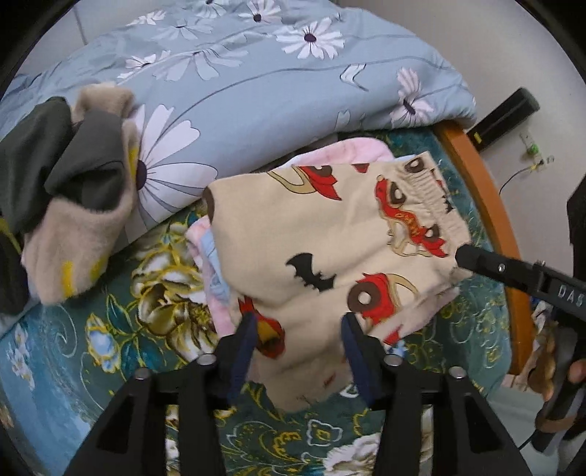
Point to a grey-blue daisy quilt. Answer: (238, 73)
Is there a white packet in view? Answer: no
Please tell me the depth of point (136, 267) as seen from the camera. Round it. Spell it out. Answer: twenty-four centimetres
Give me the range from the camera to point (233, 299). Round it. Spell it out. Answer: fourteen centimetres
